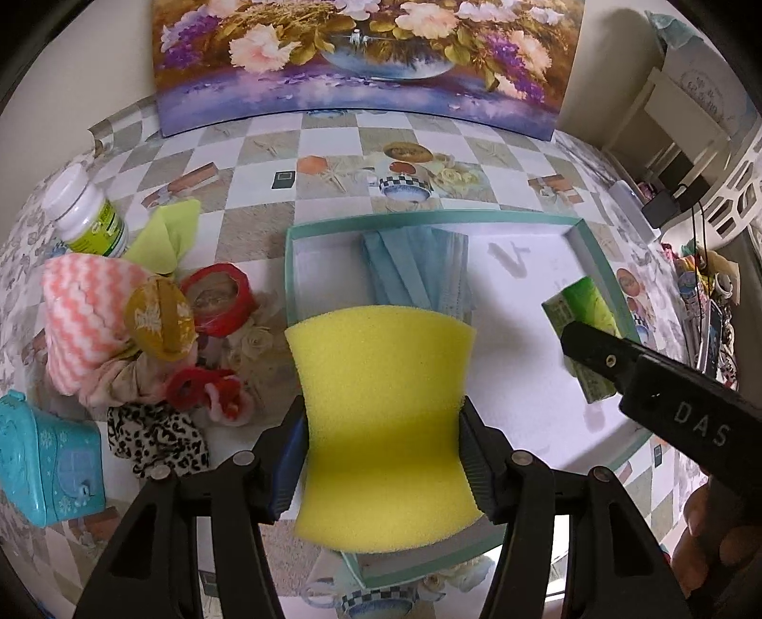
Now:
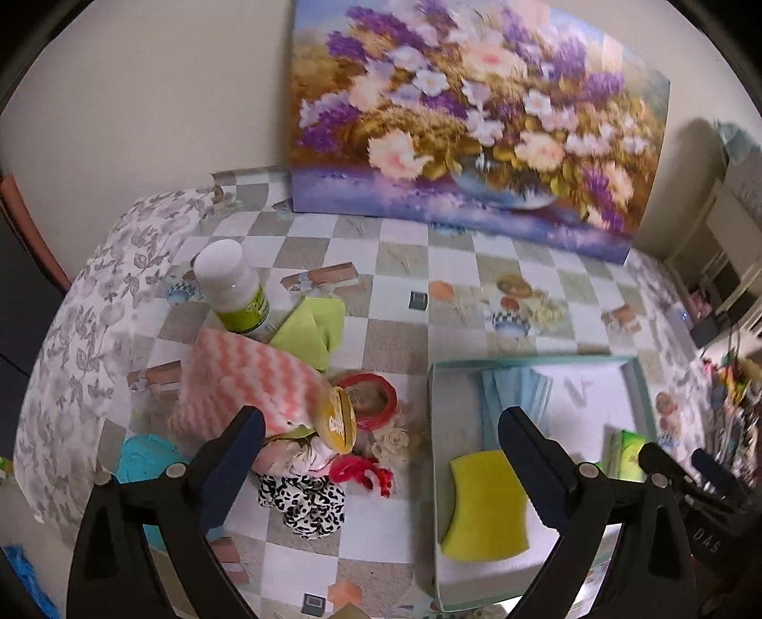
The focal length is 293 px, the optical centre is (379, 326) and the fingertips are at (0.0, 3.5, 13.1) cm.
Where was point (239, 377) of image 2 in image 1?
[65, 295]
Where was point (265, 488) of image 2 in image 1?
[110, 431]
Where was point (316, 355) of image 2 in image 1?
[162, 261]
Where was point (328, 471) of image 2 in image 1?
[164, 393]
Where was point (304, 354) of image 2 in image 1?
[149, 262]
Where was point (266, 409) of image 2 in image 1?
[91, 325]
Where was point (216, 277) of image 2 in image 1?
[55, 201]
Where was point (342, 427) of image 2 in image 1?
[158, 324]
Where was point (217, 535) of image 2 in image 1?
[99, 506]
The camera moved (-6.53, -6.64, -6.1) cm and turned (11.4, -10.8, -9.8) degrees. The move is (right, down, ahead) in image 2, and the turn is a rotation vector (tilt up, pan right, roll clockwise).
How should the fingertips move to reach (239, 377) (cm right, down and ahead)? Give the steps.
Match in image 1: (65, 295)
Lens distortion: too large to triangulate
Depth by eye ≈ 20.3 cm
Right of the camera ≈ -10.7 cm
Down from the camera ≈ 3.9 cm
From the fingertips = (right, down, depth) - fingertips = (-10.7, 3.9, 20.3) - (0.0, 3.5, 13.1) = (-10.7, 0.4, 7.2) cm
If I closed now, would that point be between the fingertips? no
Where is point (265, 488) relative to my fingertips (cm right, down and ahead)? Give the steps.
Match in image 1: (110, 431)
Lens distortion: too large to triangulate
Depth by eye ≈ 19.5 cm
Right of the camera ≈ -9.2 cm
Down from the camera ≈ 12.9 cm
From the fingertips = (right, down, depth) - fingertips = (-9.2, 12.9, 19.5) - (0.0, 3.5, 13.1) = (-9.2, 9.4, 6.4) cm
If I closed now, would that point be between the fingertips? no
